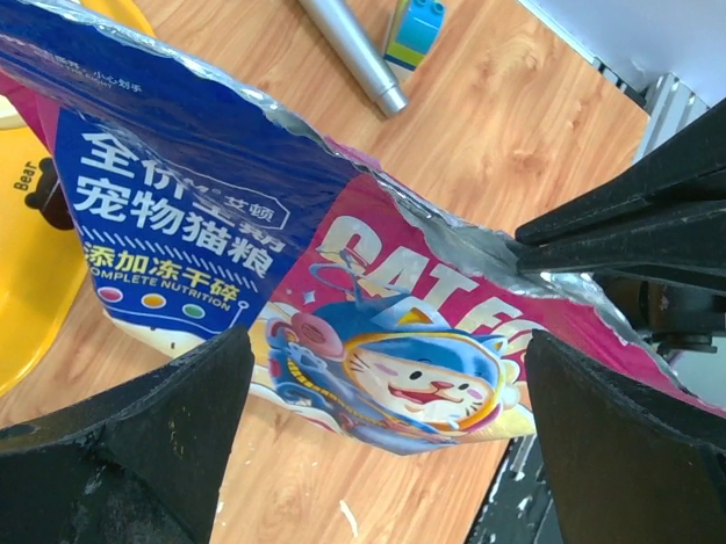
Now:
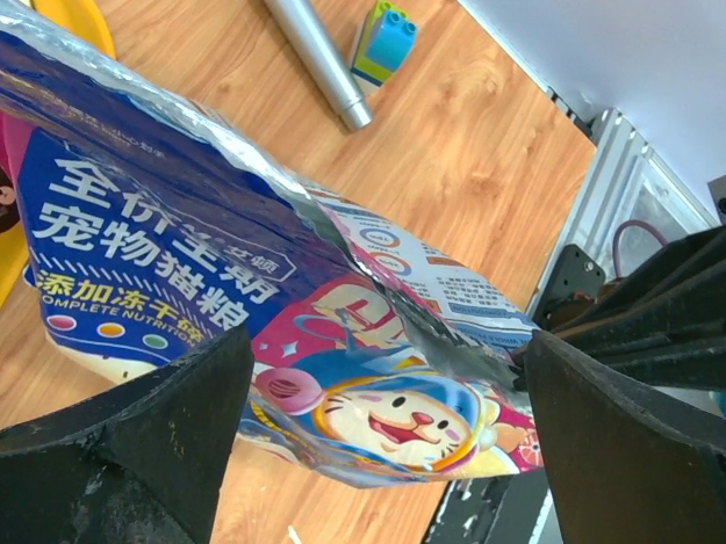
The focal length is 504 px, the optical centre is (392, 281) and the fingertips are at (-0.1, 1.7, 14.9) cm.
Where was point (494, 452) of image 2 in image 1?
[518, 411]
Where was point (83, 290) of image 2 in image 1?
[123, 261]
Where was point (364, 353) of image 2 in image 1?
[370, 305]
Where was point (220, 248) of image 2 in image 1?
[221, 202]
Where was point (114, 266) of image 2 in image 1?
[146, 236]
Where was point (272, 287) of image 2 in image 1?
[278, 241]
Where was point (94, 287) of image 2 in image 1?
[132, 257]
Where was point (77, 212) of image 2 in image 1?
[107, 184]
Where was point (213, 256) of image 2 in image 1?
[227, 215]
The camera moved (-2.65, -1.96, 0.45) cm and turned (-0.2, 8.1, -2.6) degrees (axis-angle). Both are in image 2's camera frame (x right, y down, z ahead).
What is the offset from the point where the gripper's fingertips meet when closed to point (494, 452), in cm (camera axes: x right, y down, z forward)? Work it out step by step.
In image 1: (518, 411)
Lens distortion: small
With the camera's turn undone = (518, 411) rotated by (0.2, -8.1, 2.6) degrees = (439, 410)
Disparity in x = 439 − 494 = -55 px
Pixels from centre = 439 − 392 = 47 px
Depth = (focal length × move right − pixels from centre × move ahead) ÷ disparity = (504 × (-2.65) − 47 × 0.45) ÷ (-55) = (-1335.6 − 21.15) ÷ (-55) = -1356.75 ÷ (-55) = 24.7 cm
Right of the camera = (x − centre x) × depth ÷ focal length = (494 − 392) × 24.7 ÷ 504 = 5.0 cm
Down from the camera = (y − centre y) × depth ÷ focal length = (452 − 281) × 24.7 ÷ 504 = 8.4 cm
From the fingertips = (right, down, depth) − fingertips = (5.0, 8.4, 24.7) − (-0.1, 1.7, 14.9) = (5.1, 6.7, 9.8) cm
Would closing now pinch that exact spot? no
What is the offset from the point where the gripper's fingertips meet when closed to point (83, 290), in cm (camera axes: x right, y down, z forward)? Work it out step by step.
In image 1: (123, 261)
Lens distortion: small
With the camera's turn undone = (123, 261) rotated by (0.2, -8.1, 2.6) degrees = (25, 242)
Disparity in x = 25 − 83 = -58 px
Pixels from centre = 25 − 392 = -367 px
Depth = (focal length × move right − pixels from centre × move ahead) ÷ disparity = (504 × (-2.65) − (-367) × 0.45) ÷ (-58) = (-1335.6 − (-165.15)) ÷ (-58) = -1170.45 ÷ (-58) = 20.2 cm
Right of the camera ≈ -12.5 cm
Down from the camera ≈ 0.4 cm
From the fingertips = (right, down, depth) − fingertips = (-12.5, 0.4, 20.2) − (-0.1, 1.7, 14.9) = (-12.4, -1.3, 5.3) cm
Would closing now pinch that exact spot? no
